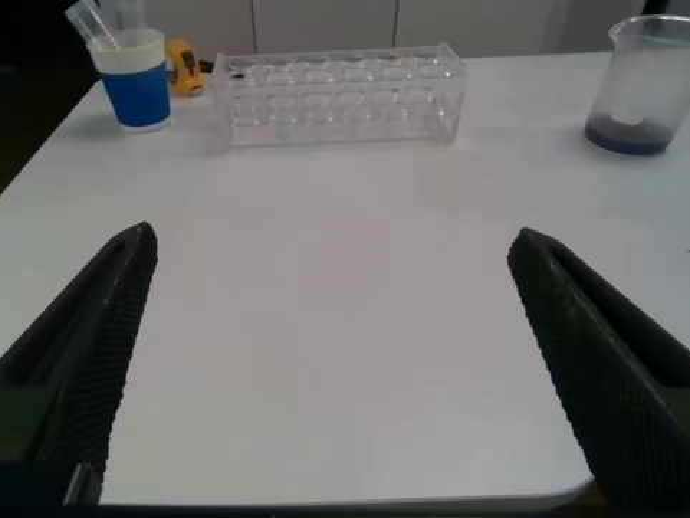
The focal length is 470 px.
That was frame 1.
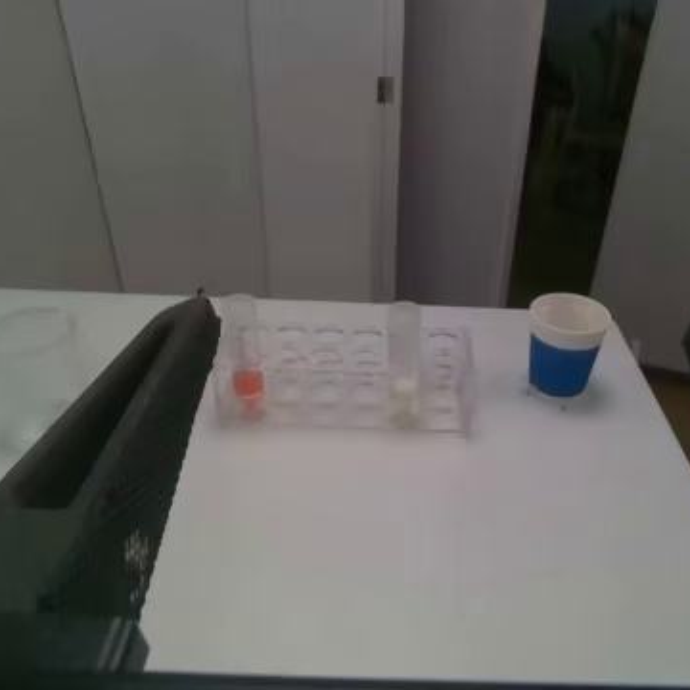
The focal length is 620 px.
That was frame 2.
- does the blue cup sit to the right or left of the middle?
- right
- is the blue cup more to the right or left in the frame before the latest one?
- left
